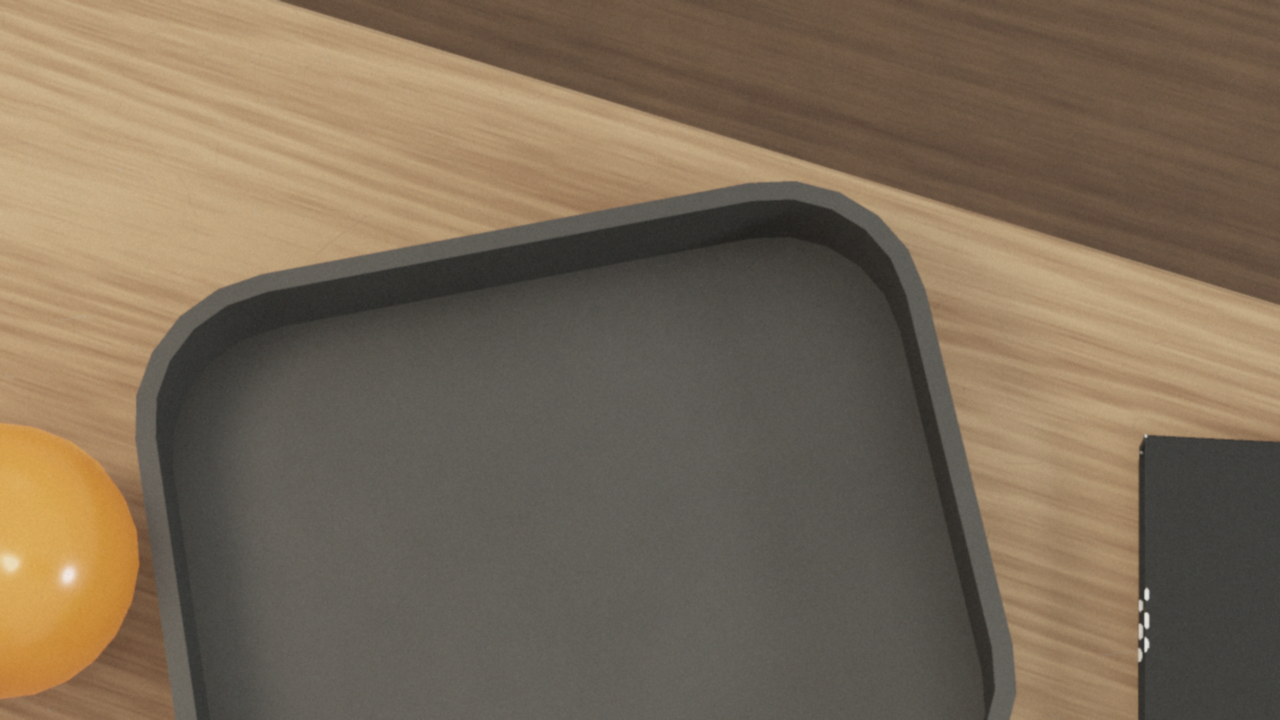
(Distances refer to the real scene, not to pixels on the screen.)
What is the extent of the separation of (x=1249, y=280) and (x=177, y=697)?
1.158 meters

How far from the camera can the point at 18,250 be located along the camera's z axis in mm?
880

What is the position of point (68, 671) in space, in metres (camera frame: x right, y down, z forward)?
(-0.158, 0.086, 0.800)

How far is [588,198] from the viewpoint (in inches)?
34.74

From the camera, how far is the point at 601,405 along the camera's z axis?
857mm

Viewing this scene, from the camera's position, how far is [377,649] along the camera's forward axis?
83.3cm

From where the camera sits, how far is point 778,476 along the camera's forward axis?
2.783 ft

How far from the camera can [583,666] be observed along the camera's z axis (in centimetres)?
83.0

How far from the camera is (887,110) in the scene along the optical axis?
73.70 inches

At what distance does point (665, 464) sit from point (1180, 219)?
105.5 centimetres

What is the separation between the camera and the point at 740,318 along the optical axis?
2.838 ft

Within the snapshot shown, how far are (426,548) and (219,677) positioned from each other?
7.0cm

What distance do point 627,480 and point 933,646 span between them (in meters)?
0.101

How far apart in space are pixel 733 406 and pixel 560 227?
0.074 m

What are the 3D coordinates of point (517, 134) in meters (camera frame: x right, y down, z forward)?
(-0.038, -0.069, 0.890)

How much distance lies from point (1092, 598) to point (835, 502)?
0.259 feet

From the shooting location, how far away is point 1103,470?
0.850 meters

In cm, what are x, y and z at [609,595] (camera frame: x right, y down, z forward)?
(-0.9, 6.8, 83.7)
